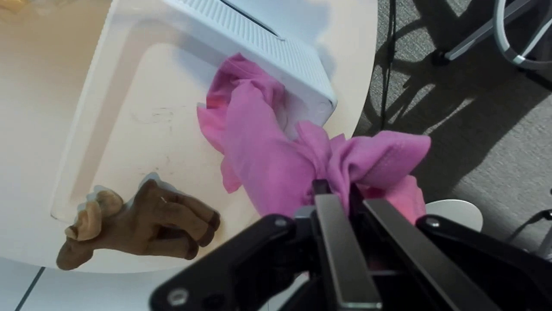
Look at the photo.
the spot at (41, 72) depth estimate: 49.3 cm.
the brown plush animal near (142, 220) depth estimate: 40.6 cm.
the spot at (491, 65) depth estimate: 134.3 cm.
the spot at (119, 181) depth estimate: 43.2 cm.
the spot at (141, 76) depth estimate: 35.5 cm.
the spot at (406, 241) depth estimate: 10.0 cm.
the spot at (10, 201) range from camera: 62.4 cm.
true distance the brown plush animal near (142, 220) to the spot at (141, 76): 18.0 cm.
